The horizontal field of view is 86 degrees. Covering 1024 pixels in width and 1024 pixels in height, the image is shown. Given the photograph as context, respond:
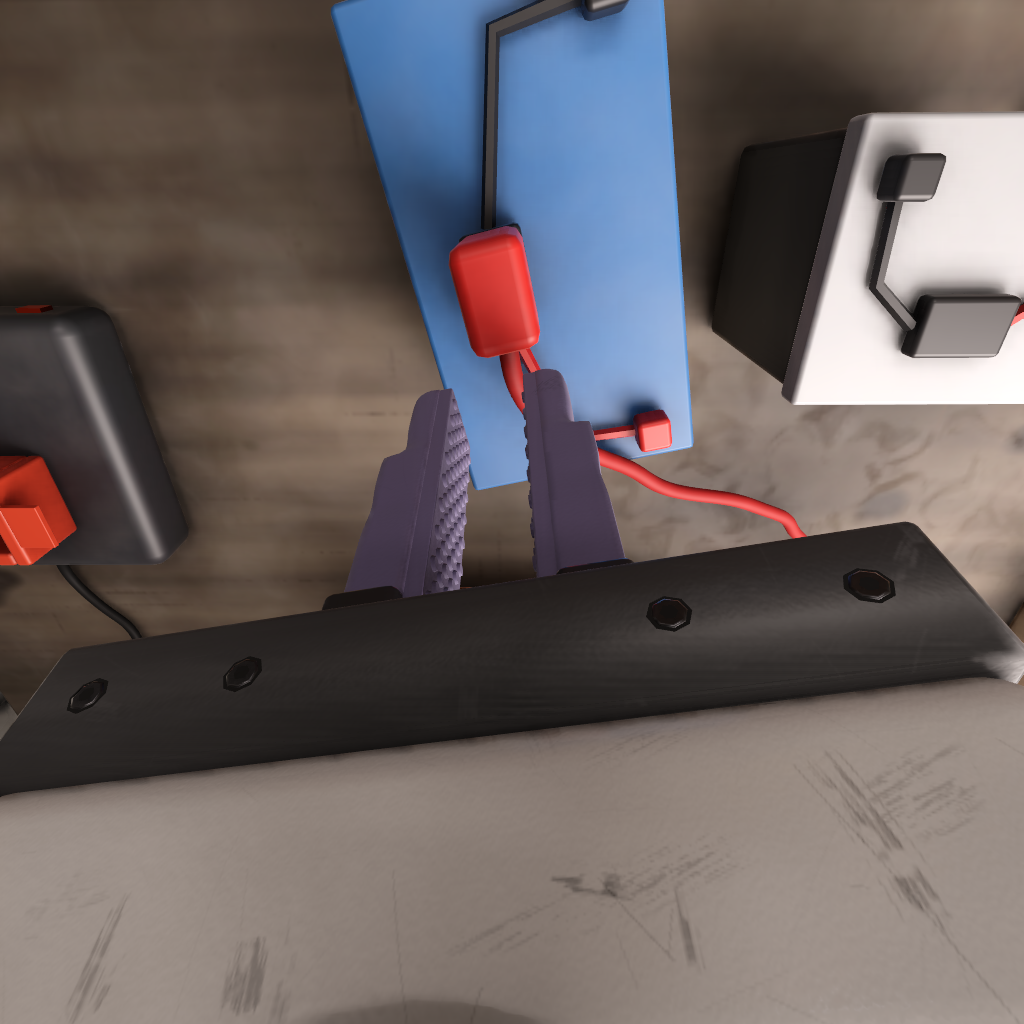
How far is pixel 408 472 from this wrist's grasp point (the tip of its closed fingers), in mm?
43

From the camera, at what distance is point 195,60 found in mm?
242

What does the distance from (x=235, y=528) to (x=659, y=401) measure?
29.6 cm

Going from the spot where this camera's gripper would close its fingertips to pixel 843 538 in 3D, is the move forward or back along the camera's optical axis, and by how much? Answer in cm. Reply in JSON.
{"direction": "back", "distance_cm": 8.7}

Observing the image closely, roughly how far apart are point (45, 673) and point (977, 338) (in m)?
0.62

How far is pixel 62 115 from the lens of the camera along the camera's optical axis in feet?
0.83

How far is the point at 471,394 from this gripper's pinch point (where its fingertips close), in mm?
56

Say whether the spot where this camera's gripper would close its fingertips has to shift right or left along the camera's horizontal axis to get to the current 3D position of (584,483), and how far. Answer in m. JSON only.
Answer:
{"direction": "right", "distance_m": 0.018}

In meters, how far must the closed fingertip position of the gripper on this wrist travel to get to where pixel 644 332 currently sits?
0.07

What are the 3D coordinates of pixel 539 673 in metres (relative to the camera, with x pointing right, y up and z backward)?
(0.003, -0.017, -0.057)

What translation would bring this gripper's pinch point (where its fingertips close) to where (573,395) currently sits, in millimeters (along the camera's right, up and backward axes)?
(27, 16, -52)

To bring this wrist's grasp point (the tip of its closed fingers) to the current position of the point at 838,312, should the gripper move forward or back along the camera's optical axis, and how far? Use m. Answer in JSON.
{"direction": "forward", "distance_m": 0.036}

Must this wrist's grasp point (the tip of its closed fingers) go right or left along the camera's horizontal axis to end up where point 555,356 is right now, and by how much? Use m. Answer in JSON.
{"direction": "right", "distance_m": 0.020}

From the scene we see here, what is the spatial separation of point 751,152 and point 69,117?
1.022 feet

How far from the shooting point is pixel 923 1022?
0.03 meters

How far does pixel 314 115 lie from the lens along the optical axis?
0.25 meters

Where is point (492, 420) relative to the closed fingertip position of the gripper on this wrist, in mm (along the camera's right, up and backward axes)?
(-3, 7, -58)

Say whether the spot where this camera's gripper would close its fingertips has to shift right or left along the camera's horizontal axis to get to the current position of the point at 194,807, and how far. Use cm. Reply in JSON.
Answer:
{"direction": "left", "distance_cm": 2.6}

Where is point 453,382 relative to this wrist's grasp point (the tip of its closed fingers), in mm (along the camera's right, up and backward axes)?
(-17, 20, -50)

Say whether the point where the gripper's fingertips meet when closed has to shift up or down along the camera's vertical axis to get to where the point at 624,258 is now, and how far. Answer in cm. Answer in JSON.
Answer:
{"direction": "up", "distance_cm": 5.5}
